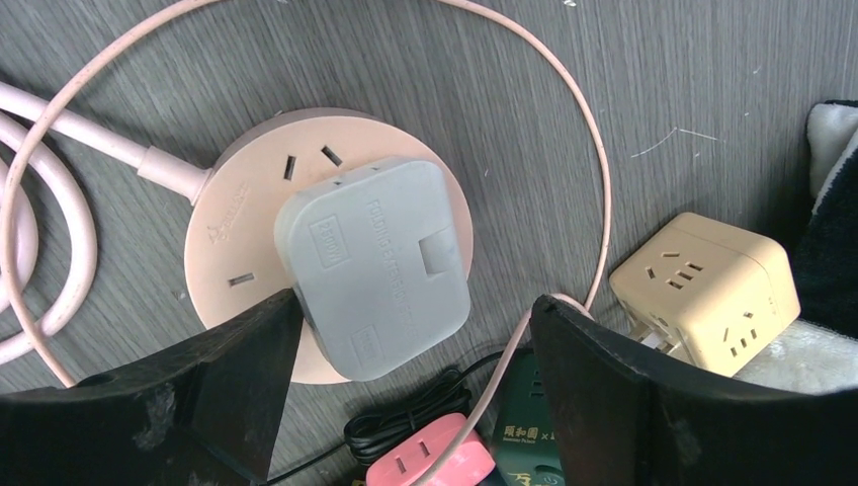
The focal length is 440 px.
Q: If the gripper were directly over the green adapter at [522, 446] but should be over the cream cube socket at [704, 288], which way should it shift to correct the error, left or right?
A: right
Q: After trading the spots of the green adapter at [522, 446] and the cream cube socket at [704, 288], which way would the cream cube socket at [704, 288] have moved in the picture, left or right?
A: left
